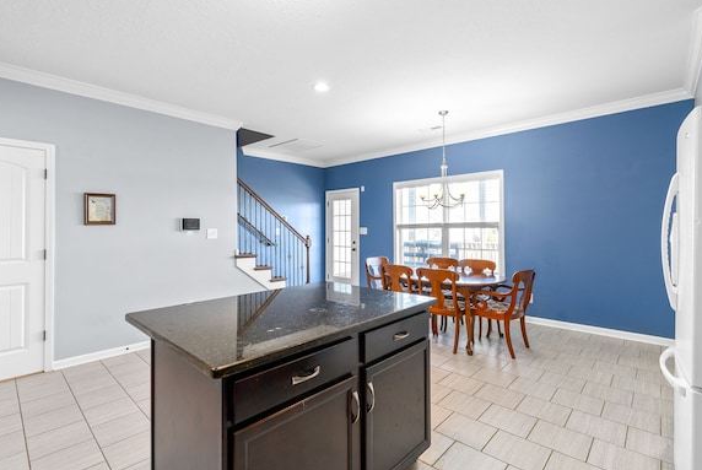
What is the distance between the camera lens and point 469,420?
244cm

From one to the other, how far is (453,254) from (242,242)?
3513 mm

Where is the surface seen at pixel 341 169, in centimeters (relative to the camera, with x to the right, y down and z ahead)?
(-19, -135, 724)

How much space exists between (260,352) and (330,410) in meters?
0.44

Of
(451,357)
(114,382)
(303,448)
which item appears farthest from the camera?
(451,357)

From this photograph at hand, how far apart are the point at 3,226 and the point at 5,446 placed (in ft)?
6.14

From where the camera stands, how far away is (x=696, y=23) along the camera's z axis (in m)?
2.48

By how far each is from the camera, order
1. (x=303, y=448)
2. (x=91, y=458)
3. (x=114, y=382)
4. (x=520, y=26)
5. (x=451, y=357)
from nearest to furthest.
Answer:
1. (x=303, y=448)
2. (x=91, y=458)
3. (x=520, y=26)
4. (x=114, y=382)
5. (x=451, y=357)

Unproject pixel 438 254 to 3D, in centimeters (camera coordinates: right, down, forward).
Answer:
(145, 32, 586)

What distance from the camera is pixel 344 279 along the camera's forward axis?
24.1 feet

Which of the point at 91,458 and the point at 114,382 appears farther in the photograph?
the point at 114,382

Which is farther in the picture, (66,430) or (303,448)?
(66,430)

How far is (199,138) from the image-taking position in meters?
4.27

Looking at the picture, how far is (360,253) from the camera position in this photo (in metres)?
6.98

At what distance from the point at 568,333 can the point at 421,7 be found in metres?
4.05

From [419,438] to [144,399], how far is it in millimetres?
2130

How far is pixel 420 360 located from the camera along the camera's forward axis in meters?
1.88

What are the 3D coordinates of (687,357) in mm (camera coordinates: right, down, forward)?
(1426, 517, 1534)

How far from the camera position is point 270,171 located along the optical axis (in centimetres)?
660

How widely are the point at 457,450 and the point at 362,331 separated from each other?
1169 millimetres

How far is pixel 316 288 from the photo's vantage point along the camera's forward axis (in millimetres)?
2299

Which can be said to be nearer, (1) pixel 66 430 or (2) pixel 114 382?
(1) pixel 66 430

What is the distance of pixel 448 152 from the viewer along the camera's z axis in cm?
559
